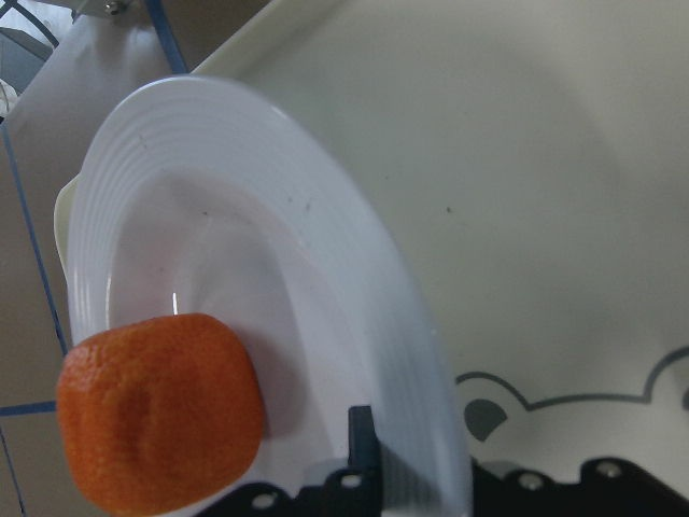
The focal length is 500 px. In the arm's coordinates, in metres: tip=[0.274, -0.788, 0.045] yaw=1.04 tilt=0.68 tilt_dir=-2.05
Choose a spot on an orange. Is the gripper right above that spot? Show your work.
Orange: at (162, 404)
Going straight down, the gripper lands at: (436, 405)
Offset right in the picture ~ -0.080 m
Offset up in the picture ~ 0.003 m
Picture right, in the arm's axes = (cos(yaw), sin(yaw)) = (cos(1.04), sin(1.04)) = (0.506, 0.862)
Picture up, in the arm's axes = (-sin(yaw), cos(yaw)) = (-0.862, 0.506)
Move = offset right * picture right + offset up * picture up = -0.080 * (0.506, 0.862) + 0.003 * (-0.862, 0.506) = (-0.043, -0.067) m
Goal = tip + move = (0.274, -0.788) + (-0.043, -0.067) = (0.231, -0.855) m
Length of the move = sqrt((-0.043)**2 + (-0.067)**2) = 0.080 m
Lined up (within 0.02 m)? 0.080 >= 0.02, so no
